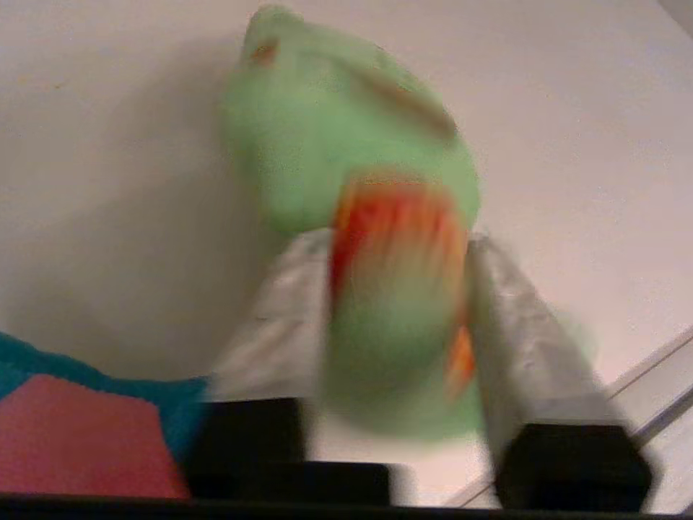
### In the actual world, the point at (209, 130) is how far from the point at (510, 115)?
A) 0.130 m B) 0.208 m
B) 0.208 m

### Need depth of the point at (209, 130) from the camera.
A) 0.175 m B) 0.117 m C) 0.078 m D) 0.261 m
D) 0.261 m

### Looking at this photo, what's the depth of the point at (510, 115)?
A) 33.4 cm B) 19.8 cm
A) 33.4 cm

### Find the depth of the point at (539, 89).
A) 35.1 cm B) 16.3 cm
A) 35.1 cm

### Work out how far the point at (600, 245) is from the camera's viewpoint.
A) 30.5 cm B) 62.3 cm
A) 30.5 cm

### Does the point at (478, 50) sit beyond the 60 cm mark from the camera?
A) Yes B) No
B) No

